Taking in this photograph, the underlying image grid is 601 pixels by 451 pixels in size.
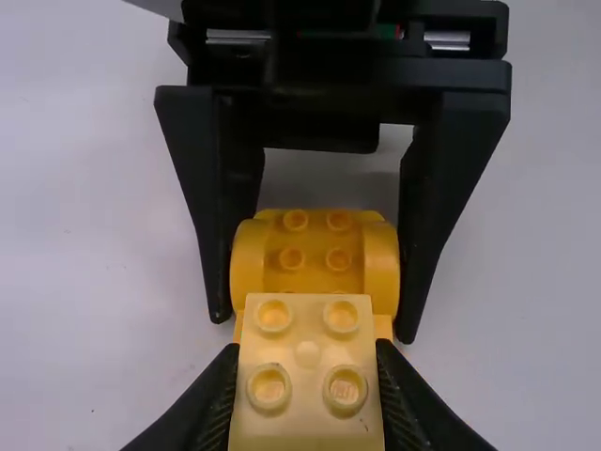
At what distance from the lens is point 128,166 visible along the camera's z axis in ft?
0.613

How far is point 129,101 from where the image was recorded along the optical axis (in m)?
0.215

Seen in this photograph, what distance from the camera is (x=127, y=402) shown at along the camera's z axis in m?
0.128

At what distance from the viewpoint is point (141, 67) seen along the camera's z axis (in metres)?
0.232

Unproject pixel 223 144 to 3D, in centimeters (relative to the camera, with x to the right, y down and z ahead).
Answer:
(-2.6, -2.5, 11.0)

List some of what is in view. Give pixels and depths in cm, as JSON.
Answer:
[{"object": "pale yellow block", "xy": [307, 385], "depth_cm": 8.2}]

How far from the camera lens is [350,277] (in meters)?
0.112

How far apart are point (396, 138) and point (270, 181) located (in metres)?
0.069

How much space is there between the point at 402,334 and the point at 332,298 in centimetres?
4.5

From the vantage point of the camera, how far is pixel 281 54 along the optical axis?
101 millimetres

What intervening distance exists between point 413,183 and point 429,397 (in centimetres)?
7.5

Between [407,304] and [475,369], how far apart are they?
0.038m

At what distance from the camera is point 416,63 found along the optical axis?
0.097 metres

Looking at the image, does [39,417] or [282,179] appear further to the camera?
[282,179]

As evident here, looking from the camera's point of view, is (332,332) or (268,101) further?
(268,101)

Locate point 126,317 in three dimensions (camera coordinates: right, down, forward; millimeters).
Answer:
(-72, 35, 144)

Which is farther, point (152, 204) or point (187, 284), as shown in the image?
point (152, 204)

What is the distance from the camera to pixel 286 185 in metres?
0.176
